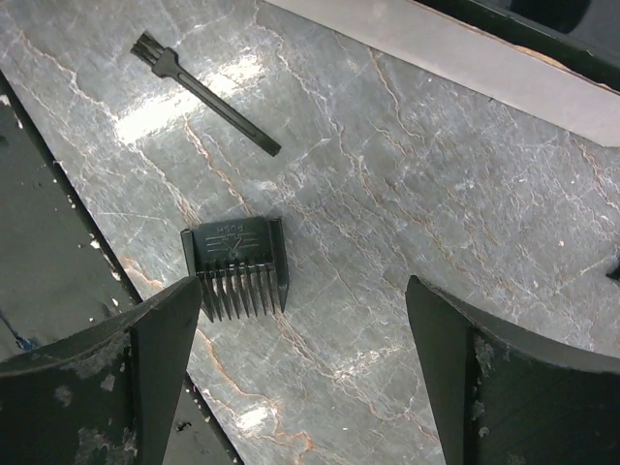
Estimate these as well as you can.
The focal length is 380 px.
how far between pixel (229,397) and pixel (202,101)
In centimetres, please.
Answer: 15.9 cm
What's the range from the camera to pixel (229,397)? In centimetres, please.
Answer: 21.3 cm
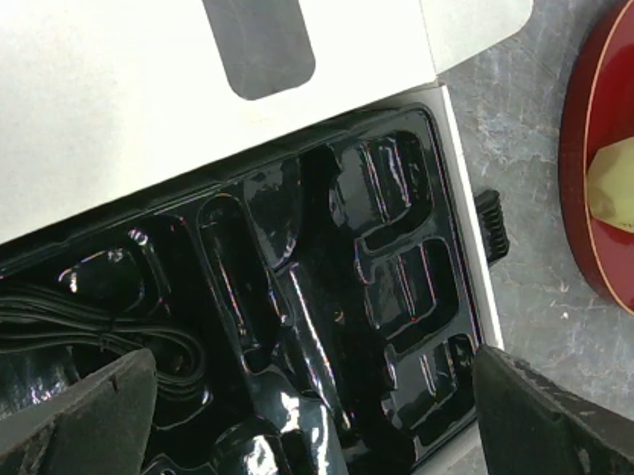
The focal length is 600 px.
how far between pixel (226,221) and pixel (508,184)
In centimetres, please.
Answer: 26.1 cm
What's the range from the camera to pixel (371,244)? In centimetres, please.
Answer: 31.0 cm
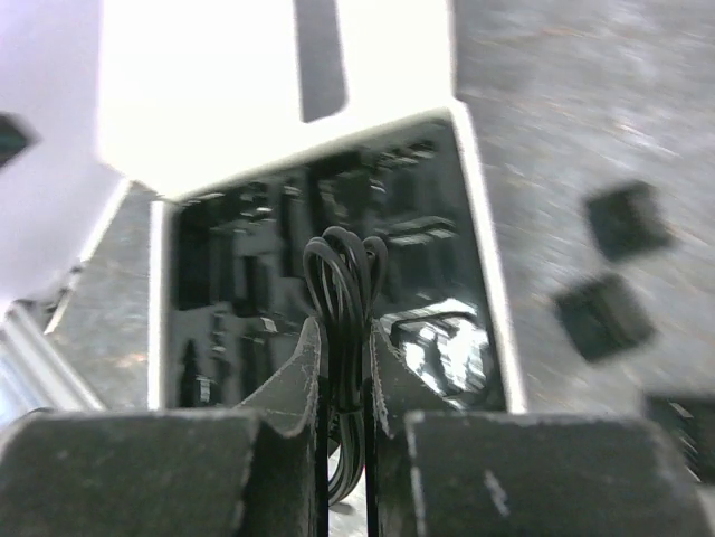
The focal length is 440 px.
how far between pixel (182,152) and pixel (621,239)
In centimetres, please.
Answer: 35.1 cm
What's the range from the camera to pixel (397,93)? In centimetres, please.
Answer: 30.8 cm
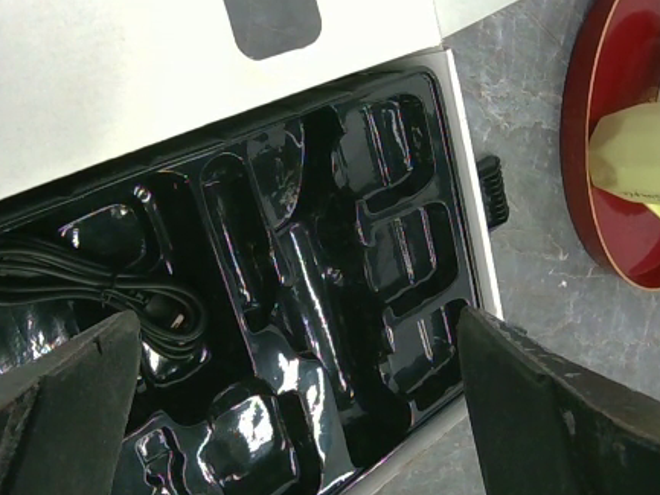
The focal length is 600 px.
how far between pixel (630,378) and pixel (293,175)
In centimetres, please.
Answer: 48.6 cm
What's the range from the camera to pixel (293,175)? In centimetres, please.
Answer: 28.1 cm
